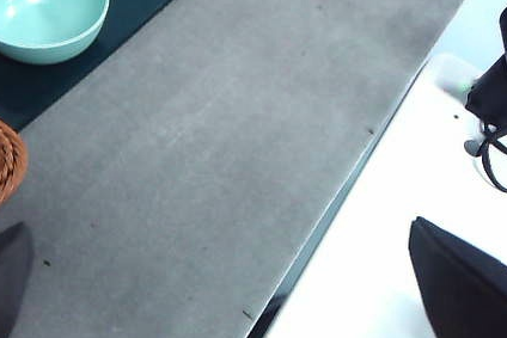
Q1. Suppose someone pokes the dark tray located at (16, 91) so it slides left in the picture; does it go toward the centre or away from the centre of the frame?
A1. Away from the centre.

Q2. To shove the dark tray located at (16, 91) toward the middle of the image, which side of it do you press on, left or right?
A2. Left.

